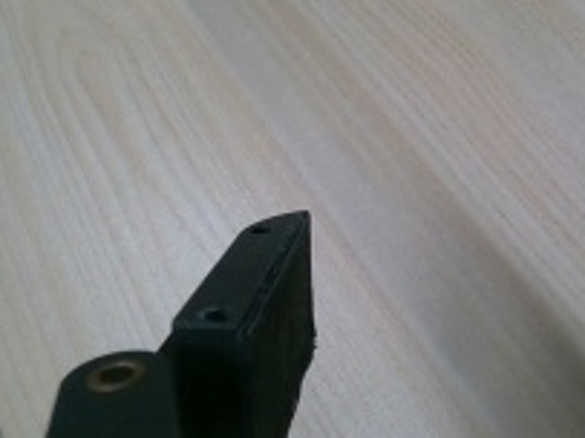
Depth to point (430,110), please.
Measured from the camera, point (430,110) is 16.0 cm away.
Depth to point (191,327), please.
Measured from the camera, point (191,327) is 7.2 cm away.
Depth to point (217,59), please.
Measured from the camera, point (217,59) is 19.5 cm away.
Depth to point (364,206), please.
Measured from the camera, point (364,206) is 16.0 cm away.
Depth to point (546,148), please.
Measured from the camera, point (546,148) is 14.3 cm away.
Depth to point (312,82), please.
Measured from the camera, point (312,82) is 17.8 cm away.
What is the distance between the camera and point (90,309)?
From where the picture was taken, point (90,309) is about 18.6 cm away.
